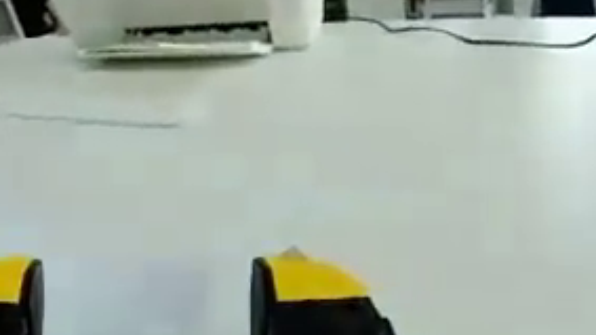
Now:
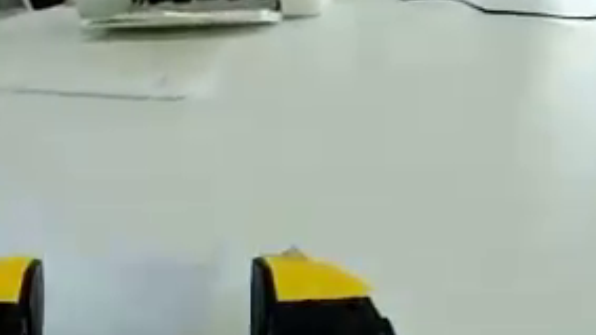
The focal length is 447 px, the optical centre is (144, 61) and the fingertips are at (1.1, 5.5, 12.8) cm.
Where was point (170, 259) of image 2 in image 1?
[165, 269]
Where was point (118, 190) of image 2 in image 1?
[114, 208]
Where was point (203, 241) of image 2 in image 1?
[198, 252]
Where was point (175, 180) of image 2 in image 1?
[169, 199]
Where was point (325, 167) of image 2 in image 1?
[311, 188]
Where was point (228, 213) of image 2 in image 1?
[221, 229]
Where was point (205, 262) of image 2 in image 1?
[202, 269]
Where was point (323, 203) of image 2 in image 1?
[310, 220]
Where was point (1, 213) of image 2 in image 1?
out of view
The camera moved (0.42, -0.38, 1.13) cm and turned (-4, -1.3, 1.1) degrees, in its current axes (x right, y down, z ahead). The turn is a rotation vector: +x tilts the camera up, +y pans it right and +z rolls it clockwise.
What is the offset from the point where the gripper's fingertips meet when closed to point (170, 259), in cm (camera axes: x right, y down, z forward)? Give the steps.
Same point in image 1: (165, 269)
Lens distortion: too large to triangulate
Depth ~ 15.3 cm
Right of the camera ~ 1.0 cm
Down from the camera ~ 7.3 cm
Offset = (right, down, depth) - fingertips = (1.0, 7.3, 15.3) - (1.1, 5.5, 12.8) = (-0.1, 1.8, 2.5) cm
Between the fingers? no
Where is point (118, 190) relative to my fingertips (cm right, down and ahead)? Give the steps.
Same point in image 1: (114, 208)
Lens distortion: too large to triangulate
Depth ~ 21.0 cm
Right of the camera ~ -1.2 cm
Down from the camera ~ 6.3 cm
Offset = (right, down, depth) - fingertips = (-1.2, 6.3, 21.0) - (1.1, 5.5, 12.8) = (-2.3, 0.8, 8.2) cm
Between the fingers? no
